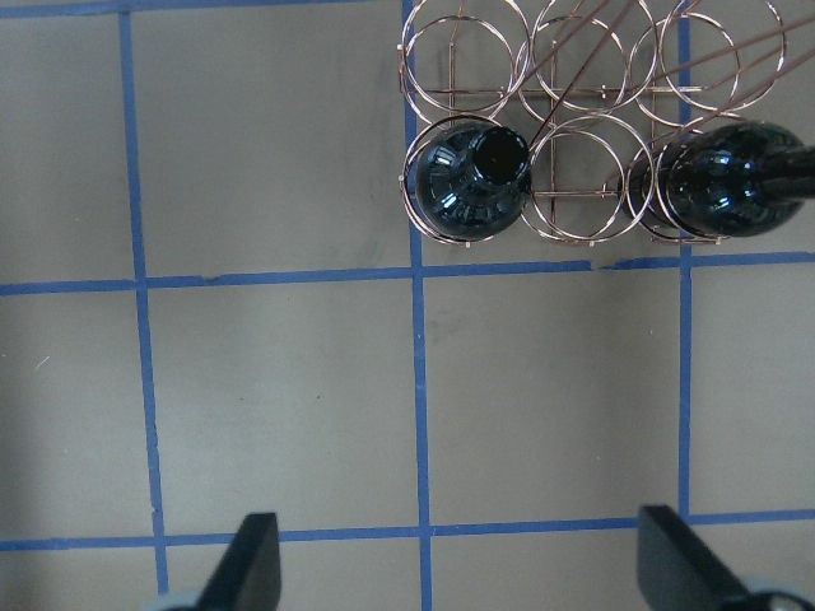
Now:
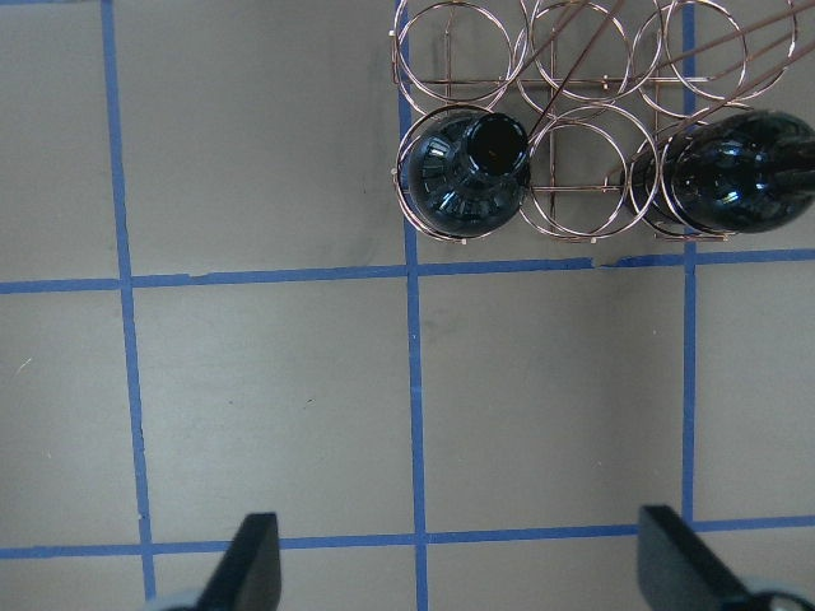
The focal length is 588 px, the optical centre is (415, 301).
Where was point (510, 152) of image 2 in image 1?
[512, 162]
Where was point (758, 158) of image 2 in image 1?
[747, 166]
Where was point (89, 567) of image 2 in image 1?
[104, 558]
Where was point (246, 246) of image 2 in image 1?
[257, 248]
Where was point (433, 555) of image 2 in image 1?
[437, 547]
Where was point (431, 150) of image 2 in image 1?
[437, 159]
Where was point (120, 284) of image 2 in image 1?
[135, 285]
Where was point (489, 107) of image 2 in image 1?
[492, 116]
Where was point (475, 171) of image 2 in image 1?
[479, 179]
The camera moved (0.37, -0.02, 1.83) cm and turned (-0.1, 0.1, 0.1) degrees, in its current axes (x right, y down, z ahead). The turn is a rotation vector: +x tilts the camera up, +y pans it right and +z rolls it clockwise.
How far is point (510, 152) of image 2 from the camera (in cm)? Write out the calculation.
Same point in image 1: (512, 162)
Lens distortion: small
Corrected for the turn = (512, 162) rotated by (0.1, -0.1, -0.1) degrees = (511, 161)
Disparity in y = 161 - 152 = 9 px, too small to triangulate
Estimated depth ~ 24.2 cm
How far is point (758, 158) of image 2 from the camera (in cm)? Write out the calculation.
Same point in image 1: (747, 166)
Lens distortion: small
Corrected for the turn = (747, 166) rotated by (0.1, -0.1, -0.1) degrees = (746, 164)
Disparity in x = 746 - 758 = -12 px
Pixels from centre = 746 - 415 = 331 px
Depth = (focal length * move right - pixels from centre * move ahead) / disparity = (588 * 0.37 - 331 * 1.83) / (-12) = (217.56 - 605.73) / (-12) = -388.17 / (-12) = 32.3 cm
